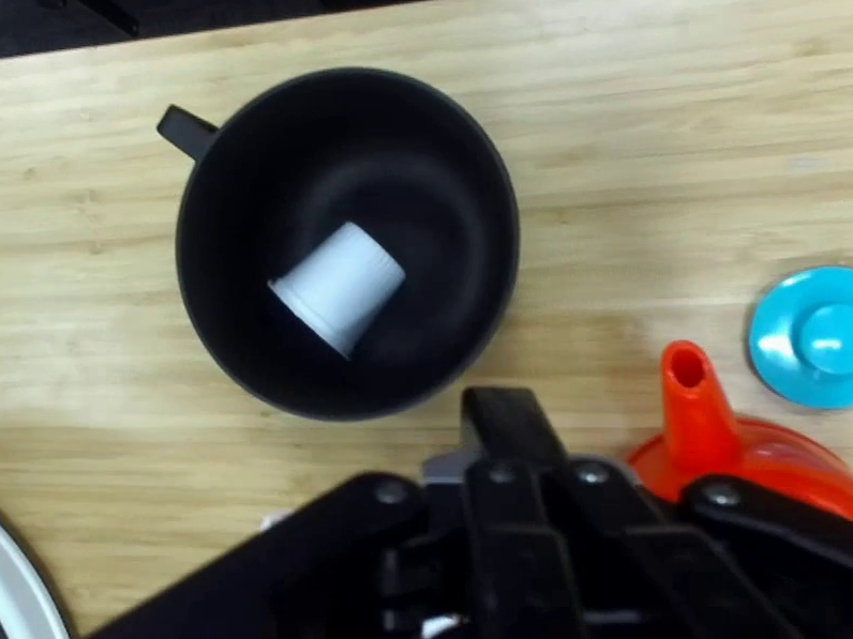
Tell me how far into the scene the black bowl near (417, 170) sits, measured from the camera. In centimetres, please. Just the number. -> 35.5
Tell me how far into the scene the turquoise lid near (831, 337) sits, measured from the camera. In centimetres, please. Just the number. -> 30.5
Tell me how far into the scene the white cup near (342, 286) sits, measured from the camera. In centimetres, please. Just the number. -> 33.2
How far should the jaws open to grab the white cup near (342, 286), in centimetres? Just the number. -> 4.7
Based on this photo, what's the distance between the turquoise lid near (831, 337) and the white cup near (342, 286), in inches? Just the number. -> 7.6
